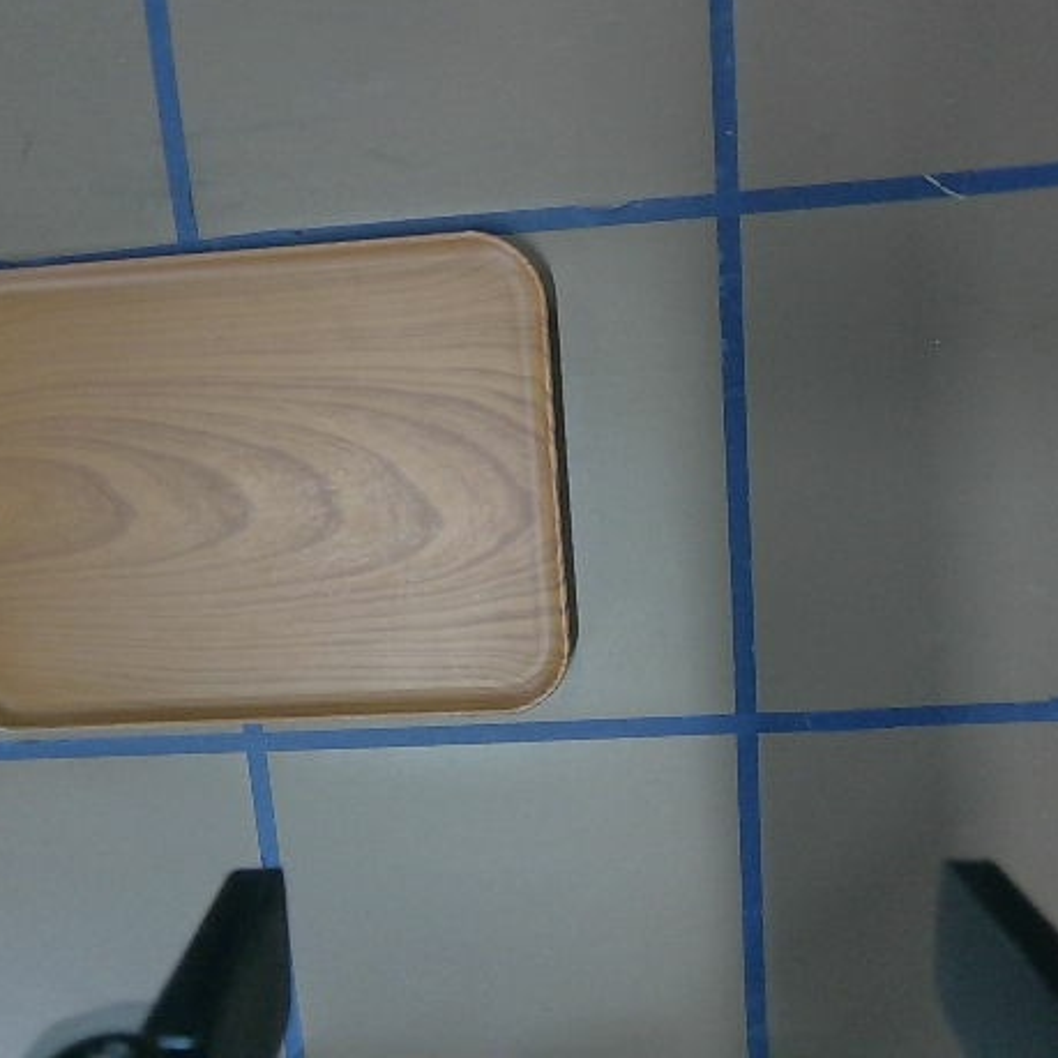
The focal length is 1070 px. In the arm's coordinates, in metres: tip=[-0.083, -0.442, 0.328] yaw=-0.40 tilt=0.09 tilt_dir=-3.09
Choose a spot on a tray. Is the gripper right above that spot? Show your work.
Tray: pixel (243, 482)
Going straight down, the gripper lands at: (616, 517)
Error right in the image ≈ -0.177 m
Error up in the image ≈ 0.018 m
Image right, in the arm's axes = (cos(yaw), sin(yaw)) = (cos(-0.40), sin(-0.40)) = (0.921, -0.389)
Image up, in the arm's axes = (-sin(yaw), cos(yaw)) = (0.389, 0.921)
Move = error right × image right + error up × image up = -0.177 × (0.921, -0.389) + 0.018 × (0.389, 0.921) = (-0.156, 0.085) m
New position = tip + move = (-0.083, -0.442) + (-0.156, 0.085) = (-0.239, -0.357) m
Length of the move = √((-0.156)² + 0.085²) = 0.178 m
Lined up (within 0.02 m)? 0.178 ≥ 0.02, so no
